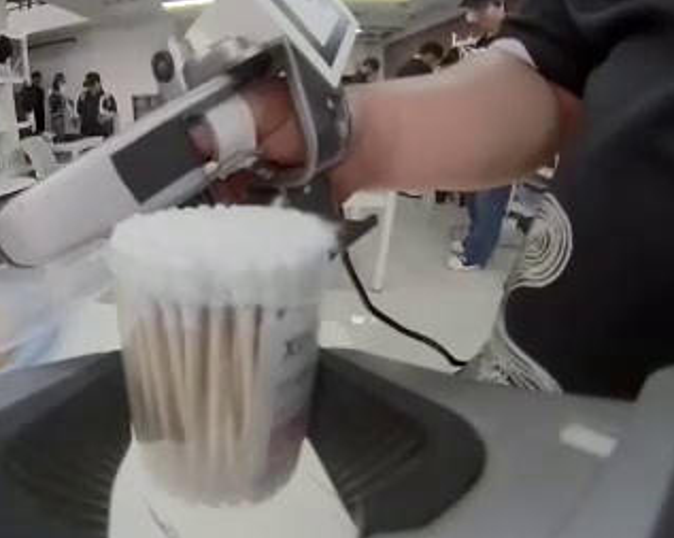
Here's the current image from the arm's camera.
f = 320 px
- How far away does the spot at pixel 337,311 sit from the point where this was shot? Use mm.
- approximately 1862 millimeters
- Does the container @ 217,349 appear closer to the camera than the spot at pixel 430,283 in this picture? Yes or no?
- yes
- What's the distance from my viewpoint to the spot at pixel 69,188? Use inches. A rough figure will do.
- approximately 3 inches
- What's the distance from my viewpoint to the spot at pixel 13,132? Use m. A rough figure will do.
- approximately 1.86 meters
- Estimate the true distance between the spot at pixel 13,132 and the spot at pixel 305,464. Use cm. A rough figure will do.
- approximately 375 centimeters
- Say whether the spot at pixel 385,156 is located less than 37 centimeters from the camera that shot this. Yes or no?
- yes
